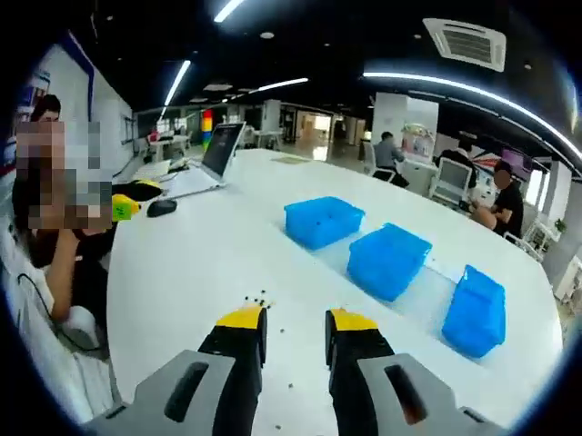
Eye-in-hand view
The distance between the lens and point <407, 127> is 10 ft.
Of point <330, 106> and point <376, 173>, the lower depth value goes to point <376, 173>.
The estimated distance from point <330, 106> to point <376, 173> is 10 ft.
The estimated depth of point <315, 112> from the camera is 15 ft.
The camera is separated from point <234, 123> by 2 ft.
